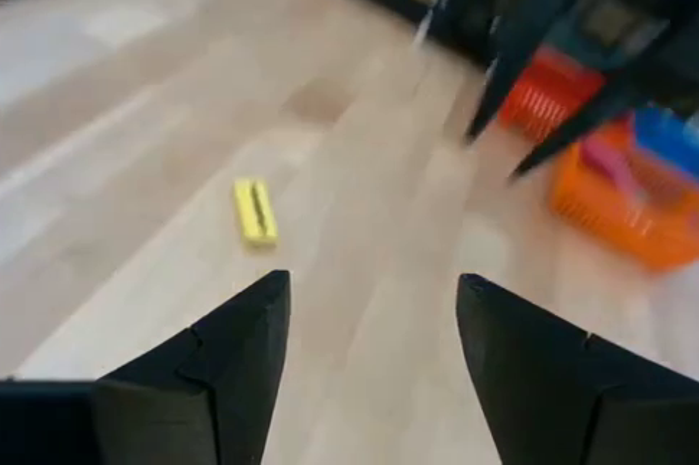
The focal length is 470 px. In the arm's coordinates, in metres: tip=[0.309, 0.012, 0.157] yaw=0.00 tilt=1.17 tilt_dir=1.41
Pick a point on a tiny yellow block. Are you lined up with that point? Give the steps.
Tiny yellow block: at (252, 213)
Spot straight below the gripper: below the image
Error right in the image ≈ -0.009 m
Error up in the image ≈ 0.163 m
Image right, in the arm's axes = (cos(yaw), sin(yaw)) = (cos(0.00), sin(0.00)) = (1.000, 0.000)
Image up, in the arm's axes = (-sin(yaw), cos(yaw)) = (0.000, 1.000)
Move = error right × image right + error up × image up = -0.009 × (1.000, 0.000) + 0.163 × (0.000, 1.000) = (-0.009, 0.163) m
Goal = tip + move = (0.309, 0.012) + (-0.009, 0.163) = (0.300, 0.175) m
Length of the move = √((-0.009)² + 0.163²) = 0.163 m
Lined up (within 0.02 m)? 0.163 ≥ 0.02, so no
